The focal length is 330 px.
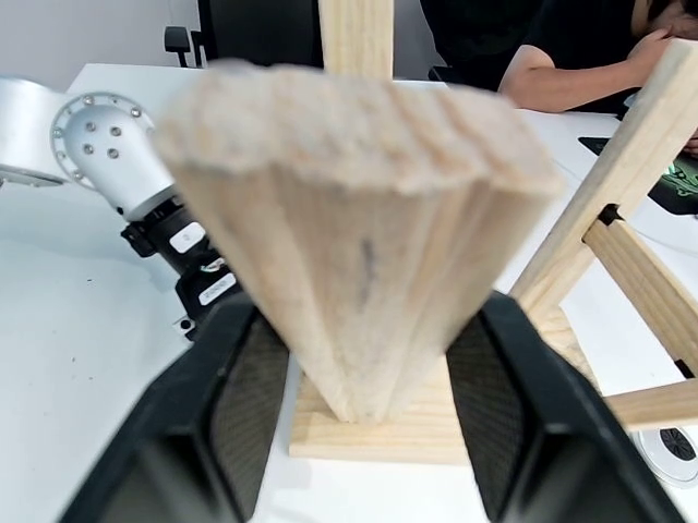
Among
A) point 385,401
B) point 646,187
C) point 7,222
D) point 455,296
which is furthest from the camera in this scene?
point 7,222

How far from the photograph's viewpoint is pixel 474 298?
2.54 inches

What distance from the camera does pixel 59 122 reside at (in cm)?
18.9

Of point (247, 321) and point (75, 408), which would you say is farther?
point (75, 408)

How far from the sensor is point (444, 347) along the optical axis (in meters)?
0.086

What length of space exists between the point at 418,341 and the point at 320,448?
0.154m

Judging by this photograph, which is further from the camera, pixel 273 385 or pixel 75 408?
pixel 75 408

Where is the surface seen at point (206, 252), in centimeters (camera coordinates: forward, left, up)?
(21.6, 9.6, 1.6)

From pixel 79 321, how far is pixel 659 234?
1.884ft

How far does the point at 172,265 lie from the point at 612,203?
26.2 centimetres

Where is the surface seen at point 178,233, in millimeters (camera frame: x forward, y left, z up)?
(211, 112, 28)

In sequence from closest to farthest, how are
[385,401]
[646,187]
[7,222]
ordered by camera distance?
[385,401] < [646,187] < [7,222]

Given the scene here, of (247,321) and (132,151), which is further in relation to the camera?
(132,151)

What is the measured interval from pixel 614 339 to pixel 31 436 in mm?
418

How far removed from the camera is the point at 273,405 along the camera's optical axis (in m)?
0.077

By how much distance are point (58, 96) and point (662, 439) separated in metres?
0.444

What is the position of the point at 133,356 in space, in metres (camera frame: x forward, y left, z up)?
(0.235, 0.156, -0.056)

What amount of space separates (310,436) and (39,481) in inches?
6.04

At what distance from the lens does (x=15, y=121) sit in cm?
18.1

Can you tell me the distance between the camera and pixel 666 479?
0.206 meters

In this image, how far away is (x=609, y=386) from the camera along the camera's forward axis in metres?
0.245

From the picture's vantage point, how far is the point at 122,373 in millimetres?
226

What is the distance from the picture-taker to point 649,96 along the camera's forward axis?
0.472 ft
